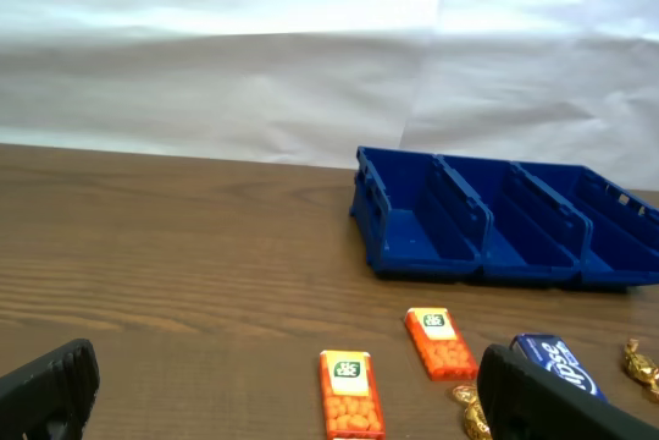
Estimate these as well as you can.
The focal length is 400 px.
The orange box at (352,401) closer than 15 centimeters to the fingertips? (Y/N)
N
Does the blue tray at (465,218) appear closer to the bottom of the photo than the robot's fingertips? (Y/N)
N.
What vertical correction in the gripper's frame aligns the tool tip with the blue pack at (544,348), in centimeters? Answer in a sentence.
The TCP, moving up or down in gripper coordinates to center on the blue pack at (544,348), needs to go 15.2 centimeters down.
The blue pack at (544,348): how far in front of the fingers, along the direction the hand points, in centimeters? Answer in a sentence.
The approach depth from the fingertips to the blue pack at (544,348) is about 17.2 centimeters.
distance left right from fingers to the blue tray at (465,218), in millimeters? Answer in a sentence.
The arm's lateral step to align the jaws with the blue tray at (465,218) is 167 millimeters right.
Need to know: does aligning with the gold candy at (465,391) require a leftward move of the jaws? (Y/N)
N
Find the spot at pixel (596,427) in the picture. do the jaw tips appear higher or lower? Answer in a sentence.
The jaw tips are higher in the picture.
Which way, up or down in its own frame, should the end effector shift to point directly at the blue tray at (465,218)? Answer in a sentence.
For pointing at the blue tray at (465,218), the required vertical shift in the tool frame is down.
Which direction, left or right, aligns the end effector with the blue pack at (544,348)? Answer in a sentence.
From the hand's current position, the blue pack at (544,348) is to the right.
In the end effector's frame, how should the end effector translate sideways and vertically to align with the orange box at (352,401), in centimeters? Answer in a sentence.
The sideways and vertical offset from the gripper's axis to the orange box at (352,401) is 4.1 centimeters right and 15.4 centimeters down.
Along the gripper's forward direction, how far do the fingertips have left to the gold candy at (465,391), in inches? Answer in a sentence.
In the pointing direction, the distance still to close between the jaws and the gold candy at (465,391) is 5.5 inches.
